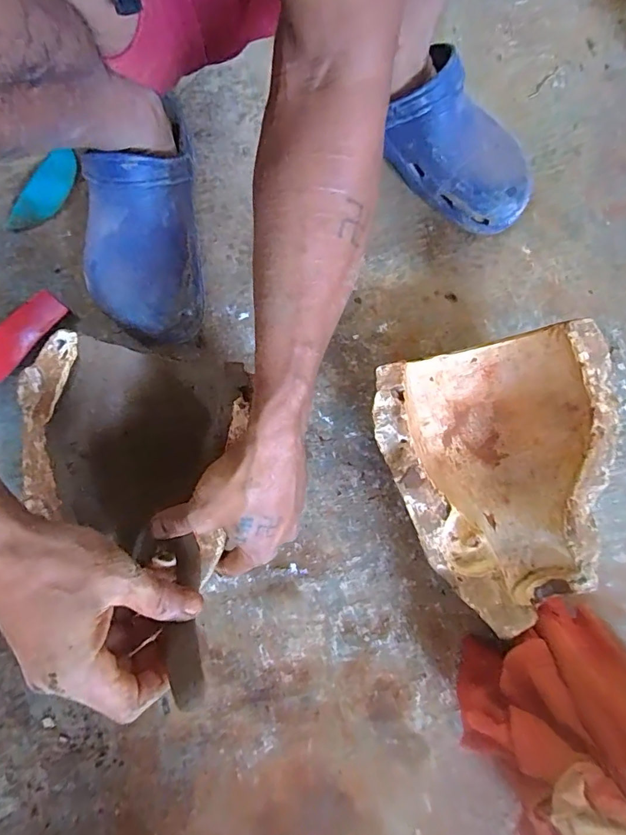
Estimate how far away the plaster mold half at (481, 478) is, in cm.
39.8
